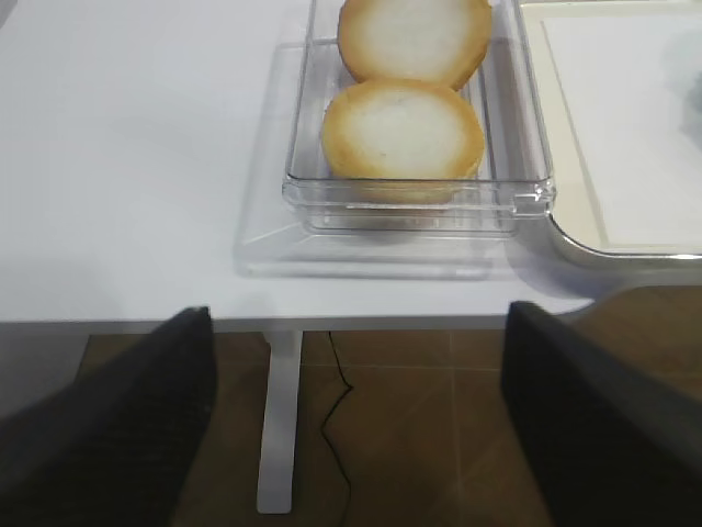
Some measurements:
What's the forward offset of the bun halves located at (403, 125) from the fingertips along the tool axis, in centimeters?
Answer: 20.9
